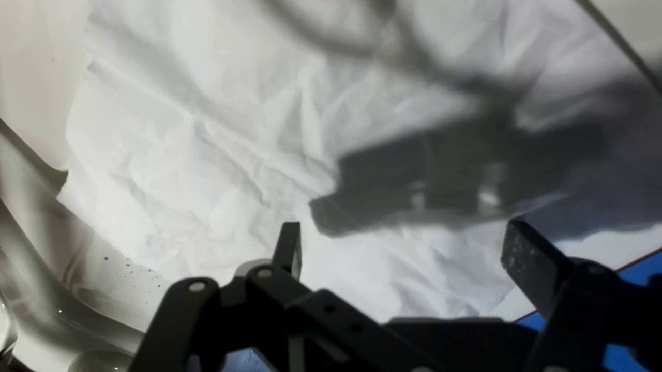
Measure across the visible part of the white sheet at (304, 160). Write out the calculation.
Actual size ~ 24.0 cm
Endpoints: (76, 160), (636, 160)
Apparent size = 636 - 76 = 560 px
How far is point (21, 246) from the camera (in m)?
0.262
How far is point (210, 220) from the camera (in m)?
0.187
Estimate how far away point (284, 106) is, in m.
0.142
